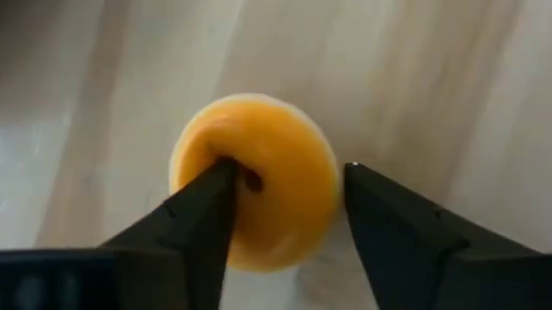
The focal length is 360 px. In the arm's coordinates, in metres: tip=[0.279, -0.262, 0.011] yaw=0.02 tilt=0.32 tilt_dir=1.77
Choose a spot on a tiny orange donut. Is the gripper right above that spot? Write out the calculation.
Tiny orange donut: at (249, 127)
Spot straight below the gripper: (292, 178)
Gap right in the picture: about -0.012 m
Gap up in the picture: about 0.016 m
Picture right, in the arm's axes = (cos(yaw), sin(yaw)) = (cos(0.02), sin(0.02)) = (1.000, 0.020)
Picture up, in the arm's axes = (-sin(yaw), cos(yaw)) = (-0.020, 1.000)
Move = gap right * picture right + gap up * picture up = -0.012 * (1.000, 0.020) + 0.016 * (-0.020, 1.000) = (-0.012, 0.016) m
New position = tip + move = (0.279, -0.262) + (-0.012, 0.016) = (0.267, -0.246) m
Distance to move = sqrt((-0.012)^2 + 0.016^2) = 0.02000 m
Lined up (within 0.02 m)? 0.02000 >= 0.02, so no
